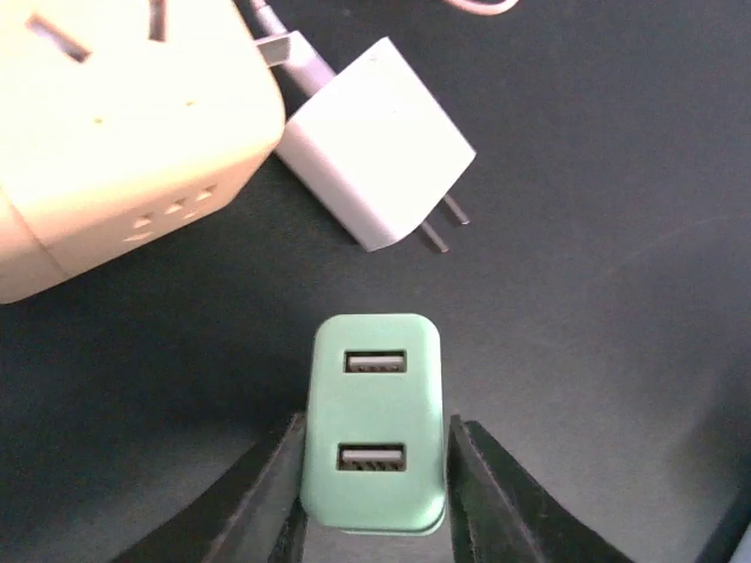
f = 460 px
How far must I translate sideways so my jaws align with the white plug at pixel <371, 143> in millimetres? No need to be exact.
3 mm left.
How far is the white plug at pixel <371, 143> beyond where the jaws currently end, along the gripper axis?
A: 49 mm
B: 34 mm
A: 49 mm
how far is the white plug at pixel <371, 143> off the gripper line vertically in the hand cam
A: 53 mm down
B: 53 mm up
B: 53 mm up
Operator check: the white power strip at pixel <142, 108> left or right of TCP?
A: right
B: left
B: left
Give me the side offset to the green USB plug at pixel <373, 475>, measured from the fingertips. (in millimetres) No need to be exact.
1 mm left.
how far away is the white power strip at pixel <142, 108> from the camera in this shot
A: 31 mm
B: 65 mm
B: 65 mm
